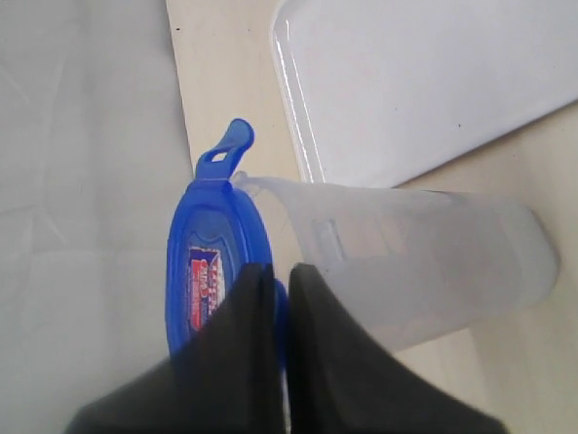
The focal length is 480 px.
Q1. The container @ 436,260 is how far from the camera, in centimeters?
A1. about 19.3 centimetres

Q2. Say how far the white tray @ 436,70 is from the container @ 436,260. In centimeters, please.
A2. about 15.4 centimetres

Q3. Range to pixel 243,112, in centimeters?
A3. about 48.3 centimetres

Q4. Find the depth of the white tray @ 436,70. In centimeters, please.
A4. about 29.7 centimetres

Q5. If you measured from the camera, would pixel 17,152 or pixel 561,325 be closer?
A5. pixel 561,325

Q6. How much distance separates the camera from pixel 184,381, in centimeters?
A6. about 6.6 centimetres

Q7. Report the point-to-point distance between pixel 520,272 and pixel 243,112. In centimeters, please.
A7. about 32.6 centimetres

